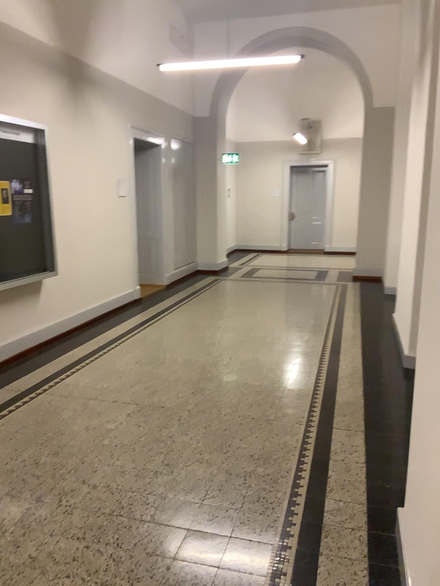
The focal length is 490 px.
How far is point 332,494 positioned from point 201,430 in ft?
3.23

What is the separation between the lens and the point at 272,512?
235 centimetres

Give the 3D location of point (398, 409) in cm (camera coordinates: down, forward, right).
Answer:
(87, 344, 127)

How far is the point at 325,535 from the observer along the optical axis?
2193 mm

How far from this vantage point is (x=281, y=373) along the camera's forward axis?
13.7 ft

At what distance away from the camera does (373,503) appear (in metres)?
2.43

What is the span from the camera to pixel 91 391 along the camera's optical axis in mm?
3791

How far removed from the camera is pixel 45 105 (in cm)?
475

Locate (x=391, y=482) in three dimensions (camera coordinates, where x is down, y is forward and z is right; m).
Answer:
(1.02, 2.52, 0.89)

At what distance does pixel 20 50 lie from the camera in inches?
173

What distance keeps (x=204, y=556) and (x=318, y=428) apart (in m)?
1.37

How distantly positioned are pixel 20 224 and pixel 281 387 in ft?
8.99

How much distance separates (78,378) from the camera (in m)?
4.07

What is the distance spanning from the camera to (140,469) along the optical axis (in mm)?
2727

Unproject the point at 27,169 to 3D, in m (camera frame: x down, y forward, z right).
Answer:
(-1.08, 4.48, -1.76)

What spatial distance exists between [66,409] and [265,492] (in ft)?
5.42

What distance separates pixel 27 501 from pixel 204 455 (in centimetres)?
97

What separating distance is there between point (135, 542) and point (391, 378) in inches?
103
